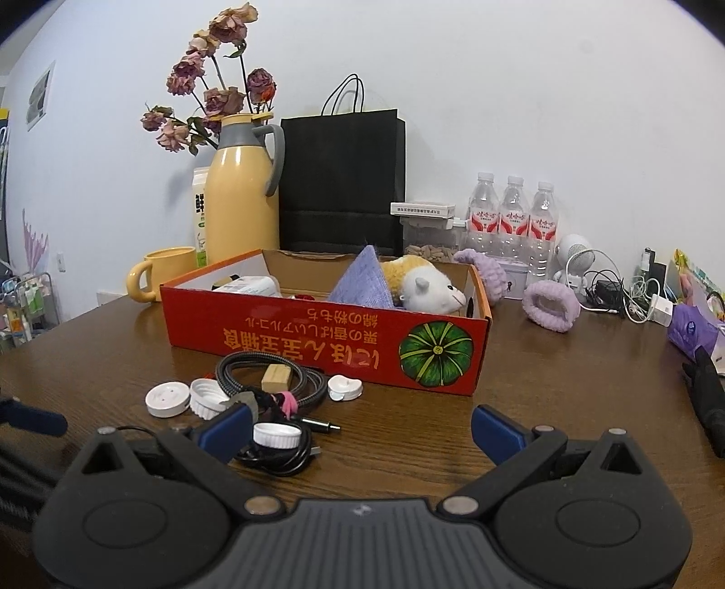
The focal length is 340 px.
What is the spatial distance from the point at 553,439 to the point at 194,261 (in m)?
0.554

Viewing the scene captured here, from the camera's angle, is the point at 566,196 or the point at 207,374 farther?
the point at 566,196

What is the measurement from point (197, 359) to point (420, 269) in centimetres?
24.8

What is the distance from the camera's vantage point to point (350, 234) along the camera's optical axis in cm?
61.4

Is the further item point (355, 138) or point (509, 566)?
point (355, 138)

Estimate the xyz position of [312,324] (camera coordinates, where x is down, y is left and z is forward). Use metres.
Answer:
(-0.002, 0.042, 0.276)

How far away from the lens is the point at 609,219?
0.549m

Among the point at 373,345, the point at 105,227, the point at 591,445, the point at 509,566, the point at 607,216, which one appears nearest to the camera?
the point at 509,566

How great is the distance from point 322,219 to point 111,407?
0.504 meters

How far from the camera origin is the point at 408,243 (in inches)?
23.07

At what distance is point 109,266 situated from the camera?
99.8 cm

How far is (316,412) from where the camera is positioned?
244mm

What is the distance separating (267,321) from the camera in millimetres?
285

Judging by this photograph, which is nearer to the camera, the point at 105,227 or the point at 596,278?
the point at 596,278

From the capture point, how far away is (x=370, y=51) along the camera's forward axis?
55.6 cm

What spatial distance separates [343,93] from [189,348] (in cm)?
62.0

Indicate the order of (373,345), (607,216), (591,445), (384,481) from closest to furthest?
(591,445)
(384,481)
(373,345)
(607,216)

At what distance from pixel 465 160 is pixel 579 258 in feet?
0.978

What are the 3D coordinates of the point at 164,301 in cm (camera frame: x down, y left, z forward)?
(-2.7, 21.0, 31.1)

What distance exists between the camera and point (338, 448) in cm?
21.0

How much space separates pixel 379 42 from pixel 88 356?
2.589 ft

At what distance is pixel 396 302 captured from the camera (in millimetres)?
367

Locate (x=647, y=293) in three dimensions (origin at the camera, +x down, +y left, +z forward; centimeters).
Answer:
(-6.9, -58.2, 50.5)
